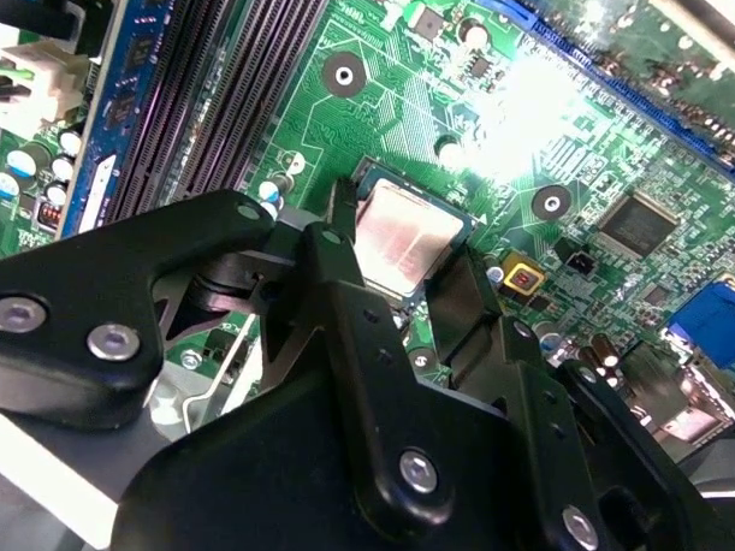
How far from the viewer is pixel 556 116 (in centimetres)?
13.7

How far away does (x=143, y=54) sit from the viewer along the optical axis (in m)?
0.113

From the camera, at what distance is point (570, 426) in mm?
90

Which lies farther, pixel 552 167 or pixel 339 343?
pixel 552 167

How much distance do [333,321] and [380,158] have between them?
7.4 centimetres

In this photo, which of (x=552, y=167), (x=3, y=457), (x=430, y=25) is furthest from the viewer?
(x=552, y=167)

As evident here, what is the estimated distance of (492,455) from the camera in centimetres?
8.1

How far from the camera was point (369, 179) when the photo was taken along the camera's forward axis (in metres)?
0.144

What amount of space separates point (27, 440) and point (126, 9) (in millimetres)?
83

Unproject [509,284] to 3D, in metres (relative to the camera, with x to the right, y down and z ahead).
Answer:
(0.047, 0.003, 0.158)

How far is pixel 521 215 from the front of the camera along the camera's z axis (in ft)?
0.503

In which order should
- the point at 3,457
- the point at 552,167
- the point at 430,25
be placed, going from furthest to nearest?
1. the point at 552,167
2. the point at 430,25
3. the point at 3,457

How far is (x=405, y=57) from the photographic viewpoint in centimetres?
12.9

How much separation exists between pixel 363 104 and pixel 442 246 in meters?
0.050

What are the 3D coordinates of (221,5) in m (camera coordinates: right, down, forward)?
(-0.037, -0.068, 0.118)

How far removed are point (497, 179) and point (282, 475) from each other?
11.4 centimetres

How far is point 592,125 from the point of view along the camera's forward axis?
0.454ft

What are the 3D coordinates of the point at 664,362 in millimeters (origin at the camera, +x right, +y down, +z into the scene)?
(108, 32, 173)

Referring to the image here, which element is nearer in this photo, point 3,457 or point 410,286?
point 3,457

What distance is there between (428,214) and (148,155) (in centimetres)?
8.5

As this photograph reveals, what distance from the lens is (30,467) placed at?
60mm

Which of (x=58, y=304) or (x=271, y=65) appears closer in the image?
(x=58, y=304)

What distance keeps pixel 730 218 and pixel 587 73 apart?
7.4 cm
